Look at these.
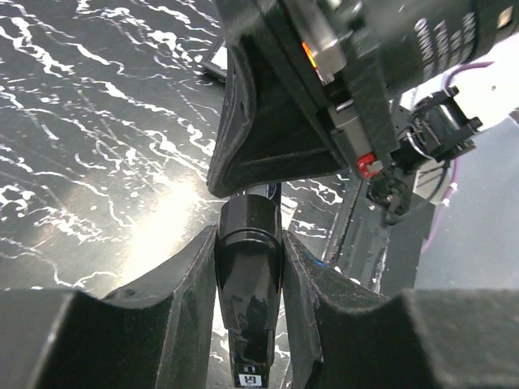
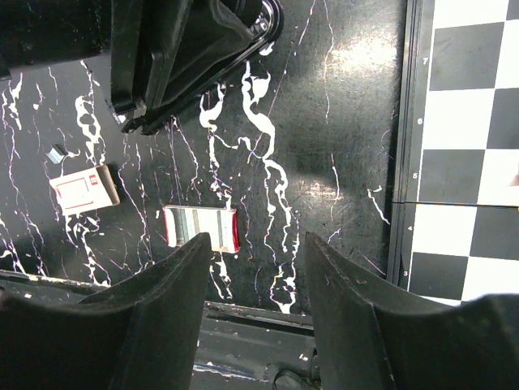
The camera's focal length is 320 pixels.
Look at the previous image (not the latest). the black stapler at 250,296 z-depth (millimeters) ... 129
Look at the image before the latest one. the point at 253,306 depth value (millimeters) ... 131
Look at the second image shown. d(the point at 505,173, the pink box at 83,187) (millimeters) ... 344
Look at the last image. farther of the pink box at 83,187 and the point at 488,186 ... pink box at 83,187
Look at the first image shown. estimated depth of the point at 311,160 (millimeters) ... 163
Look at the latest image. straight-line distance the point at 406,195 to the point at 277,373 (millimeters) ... 225
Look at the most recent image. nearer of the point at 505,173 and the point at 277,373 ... point at 505,173
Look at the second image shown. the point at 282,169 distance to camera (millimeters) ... 258
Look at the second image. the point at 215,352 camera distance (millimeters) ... 339
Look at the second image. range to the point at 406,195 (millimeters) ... 215
